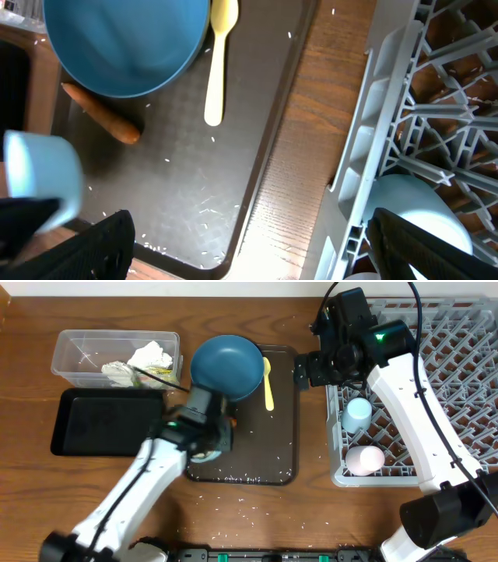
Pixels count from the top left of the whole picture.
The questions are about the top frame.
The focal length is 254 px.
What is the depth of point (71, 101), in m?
0.35
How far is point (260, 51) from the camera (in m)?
0.29
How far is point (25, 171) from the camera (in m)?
0.24
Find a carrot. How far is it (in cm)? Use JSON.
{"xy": [102, 116], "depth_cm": 31.8}
